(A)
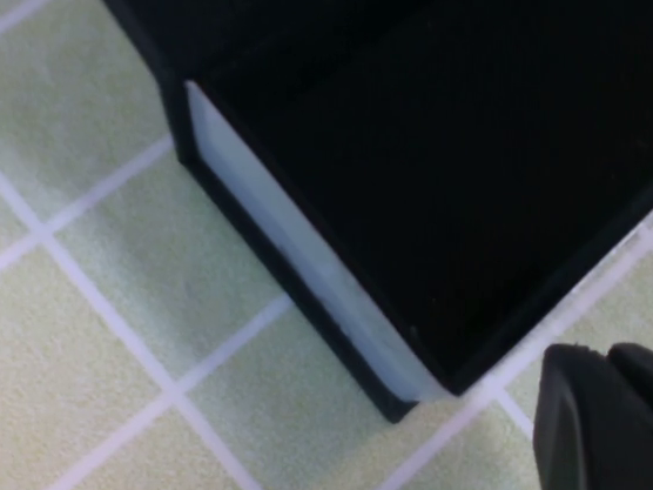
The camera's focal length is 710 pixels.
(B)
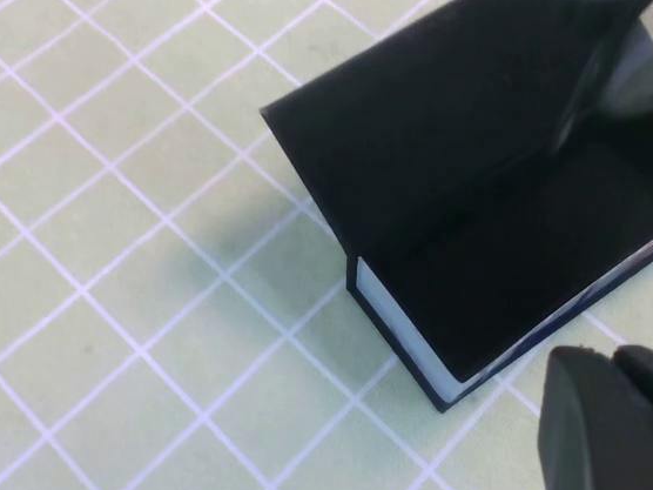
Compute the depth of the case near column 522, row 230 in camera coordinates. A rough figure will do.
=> Approximately 0.28m.
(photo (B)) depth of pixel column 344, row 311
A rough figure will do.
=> Close to 0.31m.
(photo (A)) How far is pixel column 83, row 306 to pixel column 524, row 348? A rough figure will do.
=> ~0.09m
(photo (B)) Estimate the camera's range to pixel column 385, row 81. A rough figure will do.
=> Depth: 0.28m.
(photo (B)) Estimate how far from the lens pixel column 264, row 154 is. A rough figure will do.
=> 0.34m or so.
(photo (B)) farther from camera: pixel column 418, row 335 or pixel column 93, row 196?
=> My answer is pixel column 93, row 196.
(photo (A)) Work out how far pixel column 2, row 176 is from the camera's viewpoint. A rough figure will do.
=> Roughly 0.14m from the viewpoint.
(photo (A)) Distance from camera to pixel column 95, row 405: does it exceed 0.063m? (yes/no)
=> Yes.
